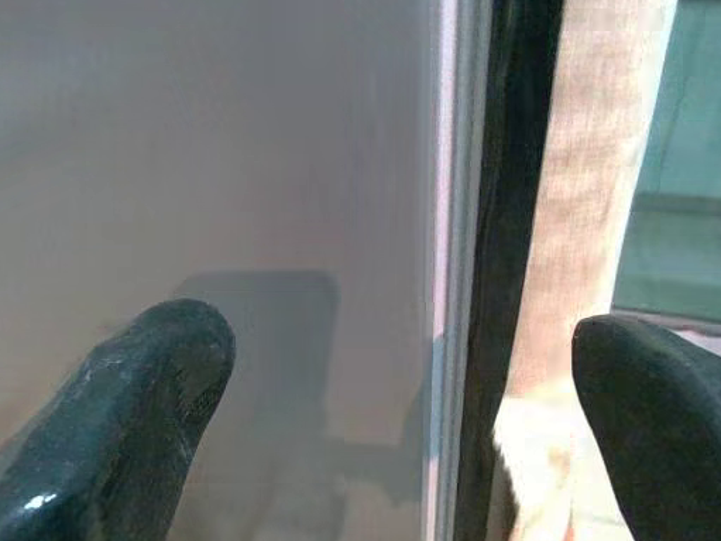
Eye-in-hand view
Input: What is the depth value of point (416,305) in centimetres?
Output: 16.6 centimetres.
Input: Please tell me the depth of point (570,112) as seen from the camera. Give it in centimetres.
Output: 13.3 centimetres.
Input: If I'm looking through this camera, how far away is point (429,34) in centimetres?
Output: 12.6 centimetres.
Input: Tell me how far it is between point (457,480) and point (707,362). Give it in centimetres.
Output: 14.0 centimetres.
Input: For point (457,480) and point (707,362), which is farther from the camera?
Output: Point (457,480).
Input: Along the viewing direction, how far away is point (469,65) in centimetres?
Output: 12.9 centimetres.
